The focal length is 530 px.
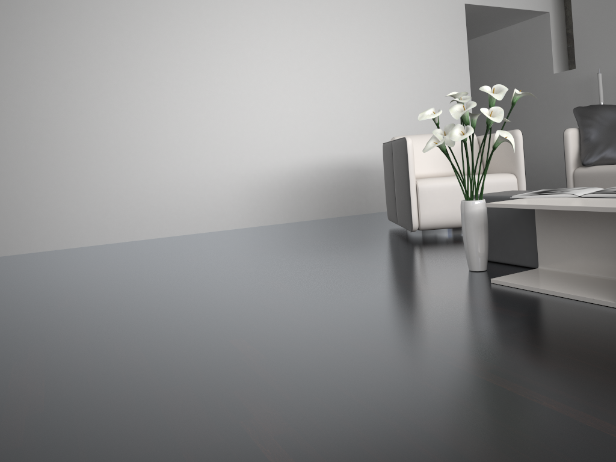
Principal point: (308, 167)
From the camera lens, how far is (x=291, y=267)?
8.91 feet

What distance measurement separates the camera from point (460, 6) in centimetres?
604

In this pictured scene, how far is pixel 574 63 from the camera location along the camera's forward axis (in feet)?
22.1

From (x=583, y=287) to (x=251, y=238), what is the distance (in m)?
2.58

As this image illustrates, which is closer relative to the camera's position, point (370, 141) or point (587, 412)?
point (587, 412)

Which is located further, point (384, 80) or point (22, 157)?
point (384, 80)

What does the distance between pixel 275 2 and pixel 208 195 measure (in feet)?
6.33

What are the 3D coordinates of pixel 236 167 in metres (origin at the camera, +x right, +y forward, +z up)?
(-0.65, 4.80, 0.00)

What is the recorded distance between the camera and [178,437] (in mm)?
1017

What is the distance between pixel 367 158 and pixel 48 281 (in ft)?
11.0

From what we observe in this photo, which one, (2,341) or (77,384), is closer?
(77,384)

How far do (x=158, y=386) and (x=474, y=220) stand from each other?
59.5 inches

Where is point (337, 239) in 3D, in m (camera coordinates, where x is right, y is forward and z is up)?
(0.20, 3.63, -0.50)

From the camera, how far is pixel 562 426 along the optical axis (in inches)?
37.9

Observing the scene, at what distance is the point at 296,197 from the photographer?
5057 mm

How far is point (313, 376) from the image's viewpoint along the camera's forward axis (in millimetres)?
1269

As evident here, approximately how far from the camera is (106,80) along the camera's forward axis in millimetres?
4338

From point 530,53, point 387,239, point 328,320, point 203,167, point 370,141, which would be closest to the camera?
point 328,320

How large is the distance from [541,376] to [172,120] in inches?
153

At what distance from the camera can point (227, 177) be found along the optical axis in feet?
15.6

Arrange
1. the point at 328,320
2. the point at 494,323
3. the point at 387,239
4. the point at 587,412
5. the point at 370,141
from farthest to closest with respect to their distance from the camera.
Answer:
1. the point at 370,141
2. the point at 387,239
3. the point at 328,320
4. the point at 494,323
5. the point at 587,412

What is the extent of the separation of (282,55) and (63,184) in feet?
7.36

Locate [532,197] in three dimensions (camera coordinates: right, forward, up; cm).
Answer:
(92, 218, -12)
